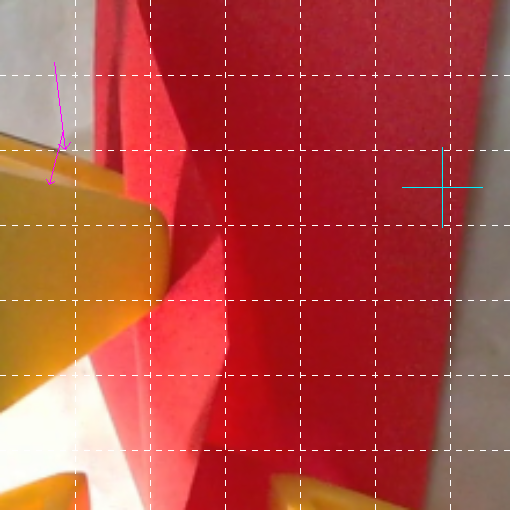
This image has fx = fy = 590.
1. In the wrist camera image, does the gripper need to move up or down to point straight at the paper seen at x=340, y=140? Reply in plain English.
In the wrist camera image, pointing straight at the paper seen at x=340, y=140 requires the gripper to move up.
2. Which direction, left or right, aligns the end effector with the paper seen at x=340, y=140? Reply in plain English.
With respect to the fingers, the paper seen at x=340, y=140 is located on the right.
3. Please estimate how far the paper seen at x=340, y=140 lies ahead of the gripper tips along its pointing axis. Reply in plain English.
Along the gripper's pointing direction, the paper seen at x=340, y=140 lies ahead of the fingertips by 2.7 centimetres.
